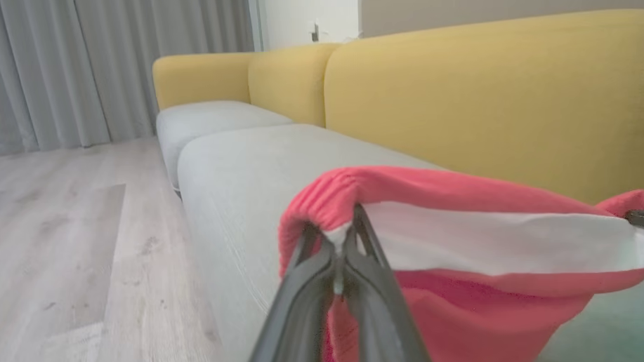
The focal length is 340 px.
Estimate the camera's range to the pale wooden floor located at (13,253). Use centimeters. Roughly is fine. 122 cm
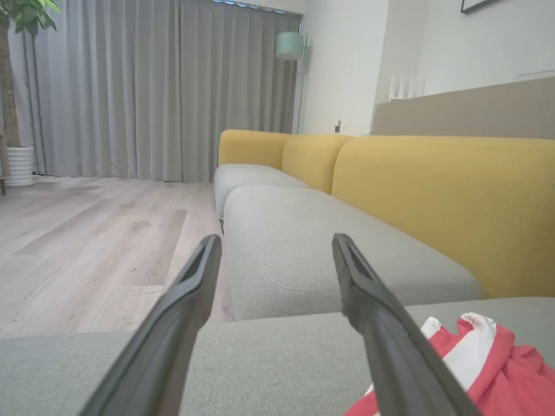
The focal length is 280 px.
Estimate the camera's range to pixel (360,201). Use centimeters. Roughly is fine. 133 cm
